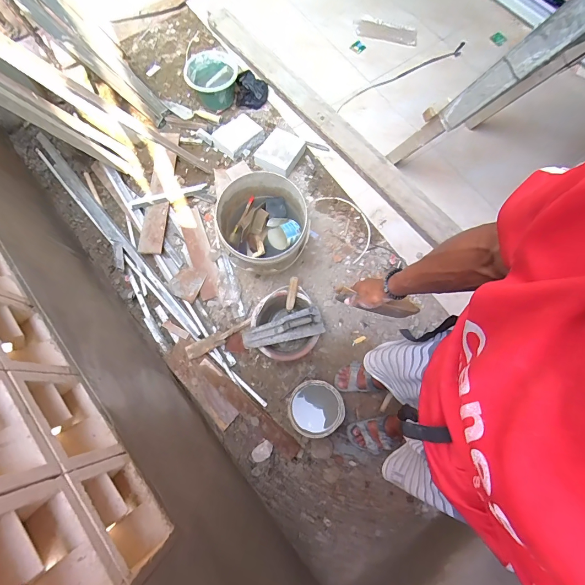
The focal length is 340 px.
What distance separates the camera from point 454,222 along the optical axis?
1.388m

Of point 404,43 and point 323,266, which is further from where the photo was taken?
point 404,43

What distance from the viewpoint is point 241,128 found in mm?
1517

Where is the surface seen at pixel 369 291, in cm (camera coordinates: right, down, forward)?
(15.2, -0.3, 66.2)

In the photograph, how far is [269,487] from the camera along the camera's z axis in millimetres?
1160

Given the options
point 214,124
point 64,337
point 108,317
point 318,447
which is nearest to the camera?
point 64,337

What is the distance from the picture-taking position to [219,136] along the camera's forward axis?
1.513 m

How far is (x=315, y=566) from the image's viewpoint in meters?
1.078

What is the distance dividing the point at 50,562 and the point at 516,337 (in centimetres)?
61.6

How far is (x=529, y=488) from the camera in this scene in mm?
218

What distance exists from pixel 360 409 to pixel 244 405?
42.8cm

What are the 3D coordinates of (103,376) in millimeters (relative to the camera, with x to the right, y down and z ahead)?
(-449, 200, 799)

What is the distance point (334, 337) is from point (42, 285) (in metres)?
0.937

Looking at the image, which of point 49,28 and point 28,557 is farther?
point 49,28

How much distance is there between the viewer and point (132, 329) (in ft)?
3.933

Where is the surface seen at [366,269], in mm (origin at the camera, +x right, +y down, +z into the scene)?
(306, -97, 1390)

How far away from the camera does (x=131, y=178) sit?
1.472 metres

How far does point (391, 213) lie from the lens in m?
1.424

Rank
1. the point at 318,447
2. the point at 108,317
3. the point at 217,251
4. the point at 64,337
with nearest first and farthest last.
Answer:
1. the point at 64,337
2. the point at 108,317
3. the point at 318,447
4. the point at 217,251

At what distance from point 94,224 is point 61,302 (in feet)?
2.199

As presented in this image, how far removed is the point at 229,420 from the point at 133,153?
4.015ft

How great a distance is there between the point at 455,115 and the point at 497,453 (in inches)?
41.23

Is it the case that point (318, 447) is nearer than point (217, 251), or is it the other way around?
point (318, 447)
